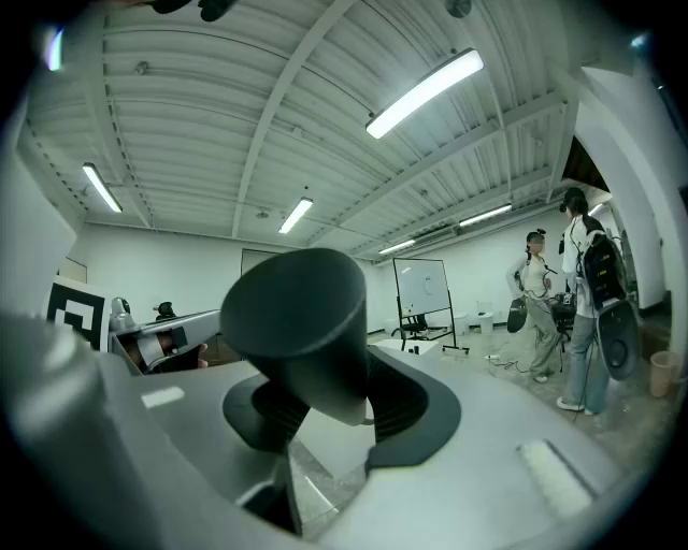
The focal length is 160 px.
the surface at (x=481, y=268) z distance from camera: 13 ft.
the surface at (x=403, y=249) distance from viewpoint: 18 ft.
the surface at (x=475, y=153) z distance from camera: 6 ft.
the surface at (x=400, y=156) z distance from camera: 6 ft.
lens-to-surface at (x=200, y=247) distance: 10 ft.
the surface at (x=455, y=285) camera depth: 14 ft.
